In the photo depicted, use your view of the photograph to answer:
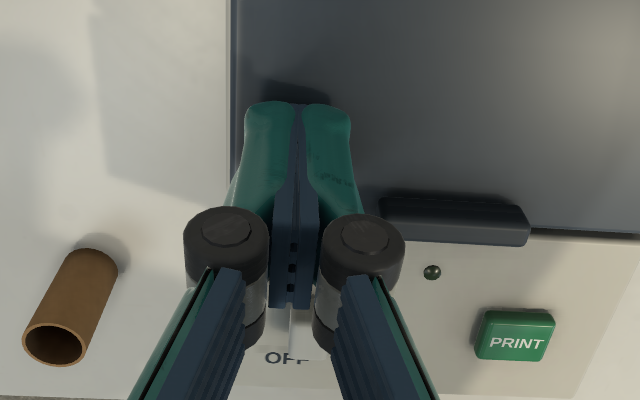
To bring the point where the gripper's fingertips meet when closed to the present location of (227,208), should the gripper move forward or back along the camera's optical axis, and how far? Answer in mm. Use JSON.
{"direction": "back", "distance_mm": 31}

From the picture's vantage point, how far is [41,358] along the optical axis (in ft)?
0.843

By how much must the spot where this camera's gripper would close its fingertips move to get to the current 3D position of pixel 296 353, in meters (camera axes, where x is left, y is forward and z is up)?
(0.001, 0.037, -0.051)

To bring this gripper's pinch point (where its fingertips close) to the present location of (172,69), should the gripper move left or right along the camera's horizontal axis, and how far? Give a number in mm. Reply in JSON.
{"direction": "left", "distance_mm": 55}

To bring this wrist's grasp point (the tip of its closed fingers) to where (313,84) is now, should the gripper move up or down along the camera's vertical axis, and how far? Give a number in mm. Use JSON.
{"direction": "up", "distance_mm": 23}

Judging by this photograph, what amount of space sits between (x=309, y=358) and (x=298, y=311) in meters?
0.016

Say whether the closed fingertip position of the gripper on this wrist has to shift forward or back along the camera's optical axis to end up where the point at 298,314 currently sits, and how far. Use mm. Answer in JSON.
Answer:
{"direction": "forward", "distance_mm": 33}

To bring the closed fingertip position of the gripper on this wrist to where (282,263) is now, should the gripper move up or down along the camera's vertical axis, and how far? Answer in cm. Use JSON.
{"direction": "down", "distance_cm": 1.7}

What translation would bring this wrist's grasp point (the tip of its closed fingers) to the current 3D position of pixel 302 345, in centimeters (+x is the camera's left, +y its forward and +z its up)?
(-0.1, 3.5, -4.8)

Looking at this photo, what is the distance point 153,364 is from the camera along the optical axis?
0.088 m

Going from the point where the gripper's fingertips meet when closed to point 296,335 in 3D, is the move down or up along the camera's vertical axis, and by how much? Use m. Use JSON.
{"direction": "down", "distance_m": 0.045}

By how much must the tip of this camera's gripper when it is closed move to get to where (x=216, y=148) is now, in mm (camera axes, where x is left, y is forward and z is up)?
(40, 124, 18)

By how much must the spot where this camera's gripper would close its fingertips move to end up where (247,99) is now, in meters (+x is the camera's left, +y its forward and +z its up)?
(0.012, 0.006, 0.019)

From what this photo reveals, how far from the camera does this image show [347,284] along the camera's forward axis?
0.097 metres

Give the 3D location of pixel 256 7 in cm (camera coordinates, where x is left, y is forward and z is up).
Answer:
(1.4, 13.0, 4.3)

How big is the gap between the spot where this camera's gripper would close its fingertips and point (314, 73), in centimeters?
2.5

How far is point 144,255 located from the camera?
0.292 metres

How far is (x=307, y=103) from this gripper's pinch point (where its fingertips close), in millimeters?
20
